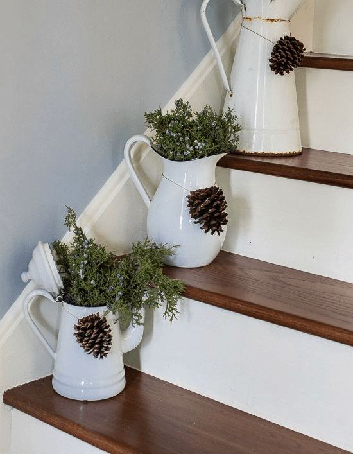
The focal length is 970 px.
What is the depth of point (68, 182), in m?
1.769
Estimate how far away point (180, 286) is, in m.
1.678
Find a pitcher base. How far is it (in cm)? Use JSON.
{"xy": [88, 390], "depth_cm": 169.2}
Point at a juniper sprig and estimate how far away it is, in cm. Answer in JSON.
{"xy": [115, 276], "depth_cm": 166.2}
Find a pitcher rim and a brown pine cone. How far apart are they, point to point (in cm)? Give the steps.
Pitcher rim: at (187, 160), depth ≈ 173.3 cm
Brown pine cone: at (208, 209), depth ≈ 171.1 cm
Difference across the image ≈ 9.5 cm
Depth difference = 173.3 - 171.1 = 2.2 cm
Distance = √(difference across the image² + depth difference²) = √(9.5² + 2.2²) = 9.8 cm
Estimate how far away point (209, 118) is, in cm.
174.5
